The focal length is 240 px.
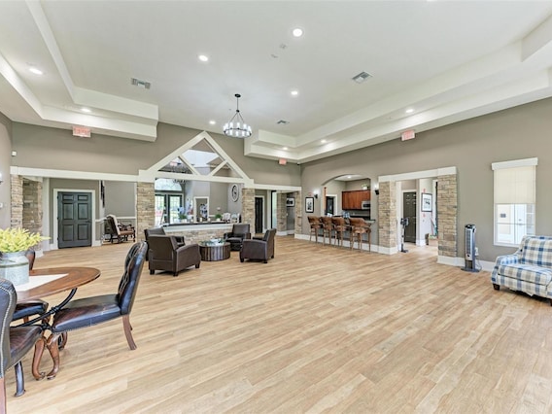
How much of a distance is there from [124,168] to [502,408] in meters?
8.82

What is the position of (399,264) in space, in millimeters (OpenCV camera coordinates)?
(3085, 1432, 5876)

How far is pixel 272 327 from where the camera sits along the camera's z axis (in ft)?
9.54

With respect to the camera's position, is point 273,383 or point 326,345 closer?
point 273,383

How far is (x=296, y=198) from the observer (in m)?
11.3

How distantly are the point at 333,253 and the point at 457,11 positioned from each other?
5.97 meters

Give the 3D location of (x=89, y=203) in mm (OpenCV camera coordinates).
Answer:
(-6785, -121, 9416)

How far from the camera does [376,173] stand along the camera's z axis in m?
7.77

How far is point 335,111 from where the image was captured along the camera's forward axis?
6605 mm

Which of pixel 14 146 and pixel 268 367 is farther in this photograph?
pixel 14 146

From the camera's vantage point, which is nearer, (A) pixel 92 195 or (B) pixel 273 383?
(B) pixel 273 383

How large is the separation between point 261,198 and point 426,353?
1121cm

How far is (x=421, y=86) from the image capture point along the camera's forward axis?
5008 mm

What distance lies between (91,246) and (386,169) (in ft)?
35.0

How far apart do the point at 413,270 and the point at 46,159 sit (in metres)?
9.50

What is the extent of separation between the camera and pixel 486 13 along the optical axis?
314 centimetres

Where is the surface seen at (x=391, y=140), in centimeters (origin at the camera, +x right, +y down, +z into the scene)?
(353, -202, 725)

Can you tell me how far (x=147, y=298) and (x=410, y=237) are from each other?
29.9 ft

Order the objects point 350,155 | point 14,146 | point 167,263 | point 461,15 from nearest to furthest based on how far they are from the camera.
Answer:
point 461,15 < point 167,263 < point 14,146 < point 350,155

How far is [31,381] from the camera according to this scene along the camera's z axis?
7.05ft

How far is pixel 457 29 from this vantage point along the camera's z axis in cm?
345

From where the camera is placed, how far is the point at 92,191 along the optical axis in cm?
942

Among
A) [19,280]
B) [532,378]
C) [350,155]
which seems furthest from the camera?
[350,155]
